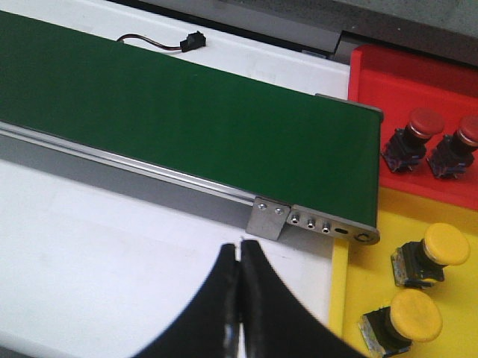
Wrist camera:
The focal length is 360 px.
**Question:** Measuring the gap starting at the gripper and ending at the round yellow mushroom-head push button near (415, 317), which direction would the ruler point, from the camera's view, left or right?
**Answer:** Right.

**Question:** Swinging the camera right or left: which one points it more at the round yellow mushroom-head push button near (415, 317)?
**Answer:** Right.

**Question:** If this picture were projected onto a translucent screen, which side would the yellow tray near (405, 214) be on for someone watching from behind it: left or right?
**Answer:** Left.

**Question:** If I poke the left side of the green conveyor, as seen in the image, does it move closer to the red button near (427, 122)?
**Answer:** Yes.

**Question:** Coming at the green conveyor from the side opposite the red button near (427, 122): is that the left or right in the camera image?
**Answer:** Left.

